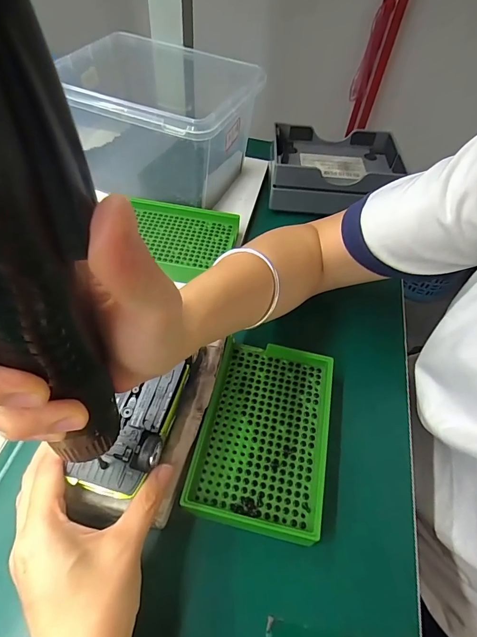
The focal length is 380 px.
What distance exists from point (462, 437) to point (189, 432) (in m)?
0.19

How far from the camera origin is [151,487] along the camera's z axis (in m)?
0.22

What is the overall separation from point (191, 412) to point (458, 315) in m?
0.20

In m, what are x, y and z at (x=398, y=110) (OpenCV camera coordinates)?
(0.418, -0.542, 0.994)

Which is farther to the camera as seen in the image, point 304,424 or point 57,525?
point 304,424

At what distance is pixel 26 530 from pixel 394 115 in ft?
3.78

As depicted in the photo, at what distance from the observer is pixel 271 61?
2.414 ft

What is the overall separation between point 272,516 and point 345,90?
1011mm

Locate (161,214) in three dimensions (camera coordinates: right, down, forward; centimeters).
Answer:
(-8.5, -11.4, 41.6)

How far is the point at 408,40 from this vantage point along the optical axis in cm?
82.5

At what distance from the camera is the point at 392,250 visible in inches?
10.85

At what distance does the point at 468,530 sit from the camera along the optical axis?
276 mm

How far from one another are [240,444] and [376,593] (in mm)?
127

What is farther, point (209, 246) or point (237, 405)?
point (209, 246)

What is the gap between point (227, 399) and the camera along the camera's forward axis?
0.30 m

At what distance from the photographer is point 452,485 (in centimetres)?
32.2

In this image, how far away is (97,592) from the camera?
182mm

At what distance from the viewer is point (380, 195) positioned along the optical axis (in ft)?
0.93

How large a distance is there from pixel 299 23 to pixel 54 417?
2.646 ft

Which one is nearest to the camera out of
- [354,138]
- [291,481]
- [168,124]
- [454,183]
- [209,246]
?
[454,183]

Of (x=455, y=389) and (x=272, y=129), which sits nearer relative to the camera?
(x=455, y=389)

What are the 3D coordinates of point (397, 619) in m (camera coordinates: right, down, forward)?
(0.100, 0.188, 0.237)

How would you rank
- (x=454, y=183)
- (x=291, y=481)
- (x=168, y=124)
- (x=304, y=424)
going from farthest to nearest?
(x=168, y=124) → (x=304, y=424) → (x=291, y=481) → (x=454, y=183)
